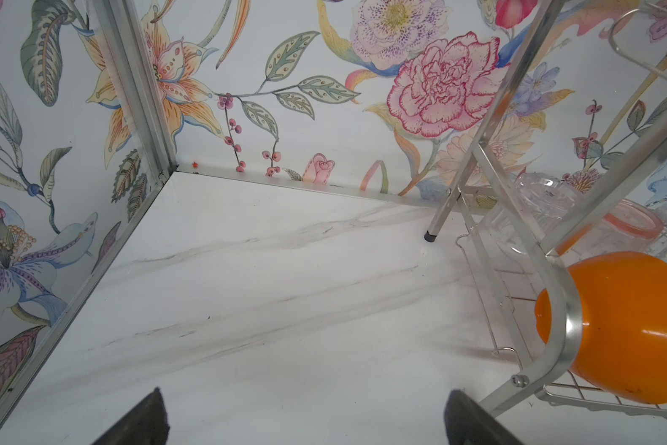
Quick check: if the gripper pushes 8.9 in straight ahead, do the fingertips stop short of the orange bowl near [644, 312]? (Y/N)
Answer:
N.
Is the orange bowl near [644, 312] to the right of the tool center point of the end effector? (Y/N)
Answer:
Y.
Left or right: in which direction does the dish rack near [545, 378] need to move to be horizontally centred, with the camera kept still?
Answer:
left
